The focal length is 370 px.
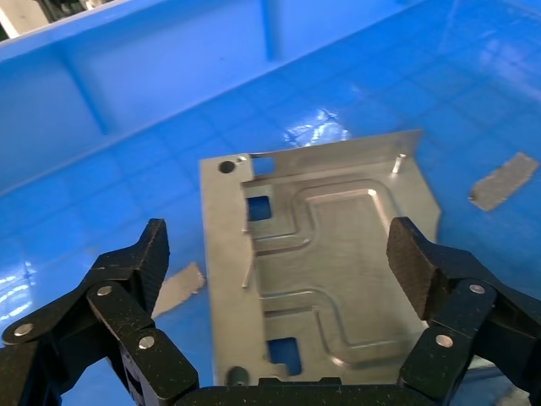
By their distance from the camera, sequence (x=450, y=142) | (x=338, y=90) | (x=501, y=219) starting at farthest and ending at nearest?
(x=338, y=90) → (x=450, y=142) → (x=501, y=219)

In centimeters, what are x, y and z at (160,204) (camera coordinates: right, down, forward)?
(-8.4, 0.1, 27.4)

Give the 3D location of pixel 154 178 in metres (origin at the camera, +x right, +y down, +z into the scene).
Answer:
(-0.094, -0.020, 0.291)

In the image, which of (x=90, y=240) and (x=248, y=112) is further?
(x=248, y=112)

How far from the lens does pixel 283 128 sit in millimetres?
315

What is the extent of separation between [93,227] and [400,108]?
0.266m

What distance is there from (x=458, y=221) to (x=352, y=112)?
129mm

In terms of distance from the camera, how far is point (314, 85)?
1.146 feet

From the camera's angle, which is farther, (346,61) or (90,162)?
(346,61)

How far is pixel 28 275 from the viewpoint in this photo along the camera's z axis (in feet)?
0.802

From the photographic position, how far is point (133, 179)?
0.293 m

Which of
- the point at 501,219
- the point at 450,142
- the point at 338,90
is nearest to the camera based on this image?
the point at 501,219

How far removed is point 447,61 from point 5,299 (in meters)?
0.416

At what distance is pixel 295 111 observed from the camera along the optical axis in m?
0.328

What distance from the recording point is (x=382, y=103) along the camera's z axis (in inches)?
12.81

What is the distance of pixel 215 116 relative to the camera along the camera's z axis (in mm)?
333

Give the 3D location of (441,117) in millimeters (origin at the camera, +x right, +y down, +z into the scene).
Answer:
(140, -70, 308)

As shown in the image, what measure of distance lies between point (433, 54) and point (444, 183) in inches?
6.61

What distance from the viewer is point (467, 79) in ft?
1.108

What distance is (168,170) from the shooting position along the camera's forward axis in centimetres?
29.6

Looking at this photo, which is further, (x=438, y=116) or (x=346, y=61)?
(x=346, y=61)

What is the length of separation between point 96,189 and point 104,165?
0.085ft

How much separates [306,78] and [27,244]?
279mm
